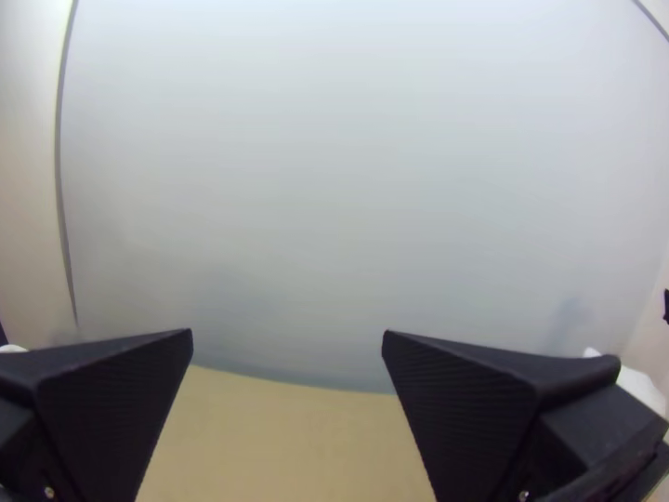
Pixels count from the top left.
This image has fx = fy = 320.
[request] Depth to the surface at x=383, y=427, please. (in mm) No need to be exact.
[reply] about 529 mm
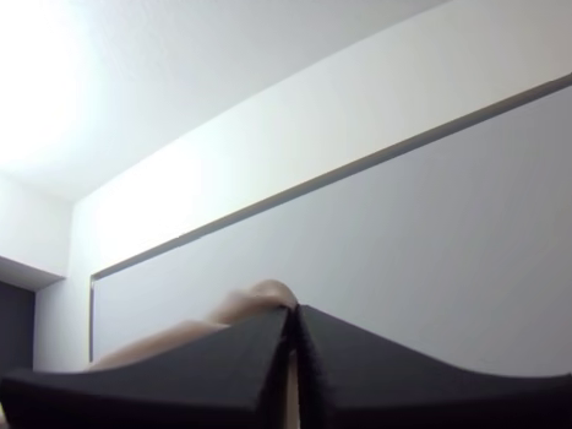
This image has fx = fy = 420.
[request] Depth to the surface at x=96, y=26, please. (in mm) No need to be exact.
[reply] about 1122 mm
